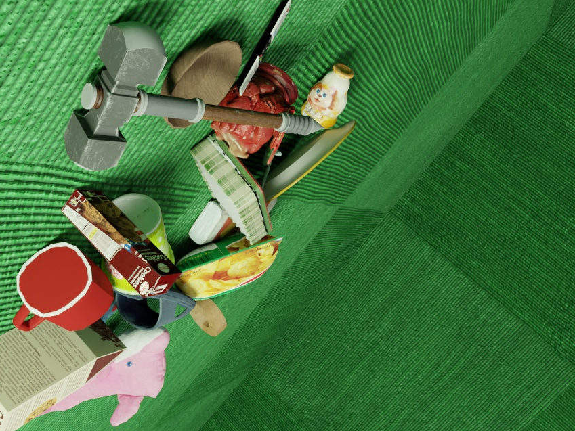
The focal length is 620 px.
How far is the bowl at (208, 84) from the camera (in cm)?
68.5
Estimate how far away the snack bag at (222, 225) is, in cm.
111.3
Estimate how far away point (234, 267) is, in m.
1.048
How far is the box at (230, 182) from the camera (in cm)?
90.3
